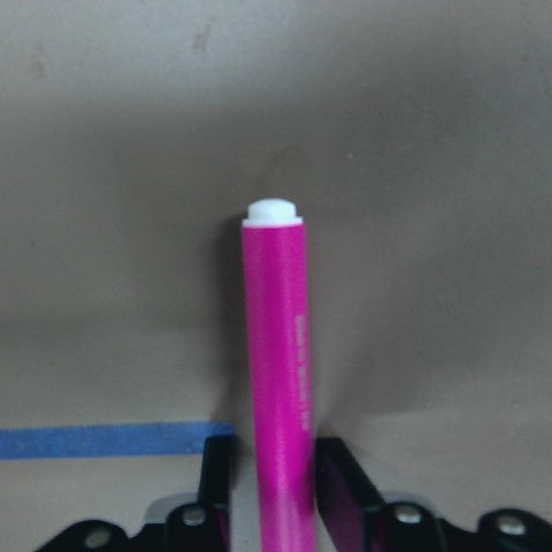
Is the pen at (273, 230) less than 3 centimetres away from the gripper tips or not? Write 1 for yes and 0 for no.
0
